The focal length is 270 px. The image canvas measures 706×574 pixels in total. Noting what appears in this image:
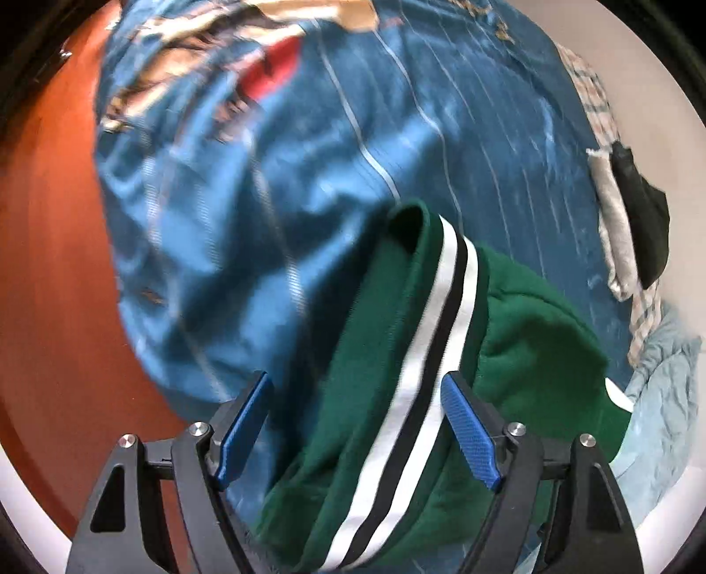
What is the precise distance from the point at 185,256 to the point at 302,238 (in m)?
0.07

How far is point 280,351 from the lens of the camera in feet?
0.44

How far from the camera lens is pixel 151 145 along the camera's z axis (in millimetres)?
122

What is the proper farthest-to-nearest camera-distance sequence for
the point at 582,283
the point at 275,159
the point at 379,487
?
the point at 582,283, the point at 275,159, the point at 379,487

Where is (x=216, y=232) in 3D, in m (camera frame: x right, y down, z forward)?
(-0.073, -0.034, 0.126)

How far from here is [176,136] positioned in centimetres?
12.5

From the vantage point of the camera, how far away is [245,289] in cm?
13.8

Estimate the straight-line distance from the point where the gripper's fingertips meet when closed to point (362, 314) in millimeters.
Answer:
26

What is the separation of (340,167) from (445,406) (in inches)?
5.56

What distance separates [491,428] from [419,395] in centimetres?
4.4

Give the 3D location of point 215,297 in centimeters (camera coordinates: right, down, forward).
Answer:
(-7.6, 0.1, 13.3)

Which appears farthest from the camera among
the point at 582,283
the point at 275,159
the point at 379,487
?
the point at 582,283

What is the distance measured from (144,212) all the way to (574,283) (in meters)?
0.44

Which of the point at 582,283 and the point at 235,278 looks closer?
the point at 235,278

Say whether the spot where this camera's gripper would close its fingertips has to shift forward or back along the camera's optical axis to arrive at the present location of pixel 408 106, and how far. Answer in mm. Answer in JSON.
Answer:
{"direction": "forward", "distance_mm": 44}

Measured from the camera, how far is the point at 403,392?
112mm

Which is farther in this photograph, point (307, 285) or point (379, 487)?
point (307, 285)

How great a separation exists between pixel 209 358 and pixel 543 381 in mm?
202

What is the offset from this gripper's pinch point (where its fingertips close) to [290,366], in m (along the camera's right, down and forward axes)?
(-0.034, 0.002, 0.005)

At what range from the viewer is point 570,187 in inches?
10.25

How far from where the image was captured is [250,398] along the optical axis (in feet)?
0.29

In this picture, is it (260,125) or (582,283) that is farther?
(582,283)

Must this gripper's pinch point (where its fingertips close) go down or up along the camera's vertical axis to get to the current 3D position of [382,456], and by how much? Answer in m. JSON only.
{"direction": "down", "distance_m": 0.035}

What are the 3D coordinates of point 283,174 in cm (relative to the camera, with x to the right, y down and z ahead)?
(-4.0, -6.8, 13.6)

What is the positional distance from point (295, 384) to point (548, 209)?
1.003 feet

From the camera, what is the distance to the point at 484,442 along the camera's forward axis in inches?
2.65

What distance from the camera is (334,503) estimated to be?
9.3cm
